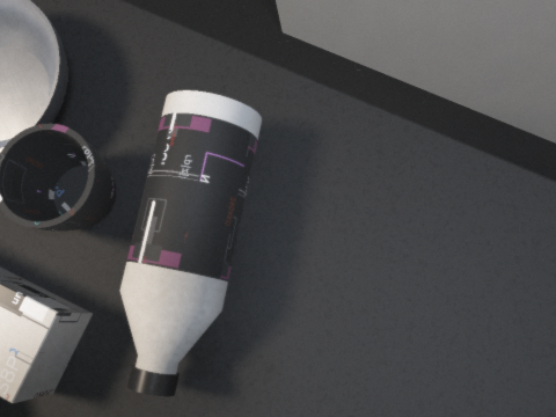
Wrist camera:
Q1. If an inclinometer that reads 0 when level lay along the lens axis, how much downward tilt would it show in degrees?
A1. 77

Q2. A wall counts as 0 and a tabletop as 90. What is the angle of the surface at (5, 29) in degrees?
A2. 52

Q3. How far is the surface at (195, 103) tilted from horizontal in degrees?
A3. 6

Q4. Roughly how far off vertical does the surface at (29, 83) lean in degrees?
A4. 90

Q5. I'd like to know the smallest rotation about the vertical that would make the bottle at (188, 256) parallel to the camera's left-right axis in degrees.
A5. 79

